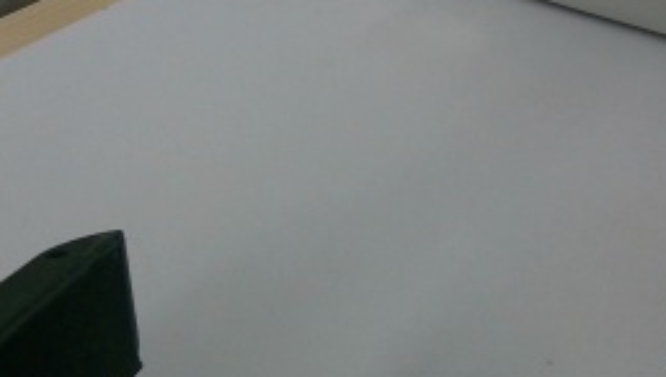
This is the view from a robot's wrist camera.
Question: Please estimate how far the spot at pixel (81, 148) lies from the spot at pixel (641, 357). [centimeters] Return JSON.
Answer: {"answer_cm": 27.2}

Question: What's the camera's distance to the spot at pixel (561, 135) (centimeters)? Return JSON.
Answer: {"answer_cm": 27.7}

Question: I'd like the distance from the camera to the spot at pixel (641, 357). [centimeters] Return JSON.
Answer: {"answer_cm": 19.3}

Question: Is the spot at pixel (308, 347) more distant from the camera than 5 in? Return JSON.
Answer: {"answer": true}

